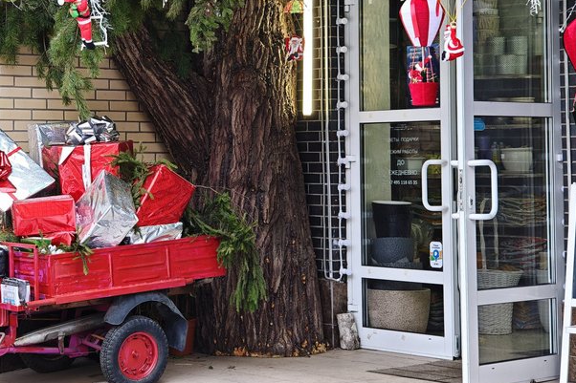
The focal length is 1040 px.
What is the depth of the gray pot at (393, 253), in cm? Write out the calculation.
Edges: (371, 252), (414, 252)
Actual size ≈ 33.8 cm
Size in pixels = 414 − 371 = 43 px
Distance from the camera = focal length × actual size / size in pixels = 1040 × 33.8 / 43 = 817.5 cm
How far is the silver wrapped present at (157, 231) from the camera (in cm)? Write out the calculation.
Edges: (126, 237), (183, 229)
Actual size ≈ 38.8 cm
Size in pixels = √((183 − 126)² + (237 − 229)²) = 58 px
Distance from the camera = focal length × actual size / size in pixels = 1040 × 38.8 / 58 = 695.7 cm
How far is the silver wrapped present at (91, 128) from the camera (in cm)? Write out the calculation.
Edges: (65, 137), (118, 132)
Actual size ≈ 38.1 cm
Size in pixels = √((118 − 65)² + (137 − 132)²) = 53 px
Distance from the camera = focal length × actual size / size in pixels = 1040 × 38.1 / 53 = 747.6 cm
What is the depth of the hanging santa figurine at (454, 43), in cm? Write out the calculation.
Edges: (453, 21), (453, 60)
Actual size ≈ 21.1 cm
Size in pixels = 60 − 21 = 39 px
Distance from the camera = focal length × actual size / size in pixels = 1040 × 21.1 / 39 = 562.7 cm
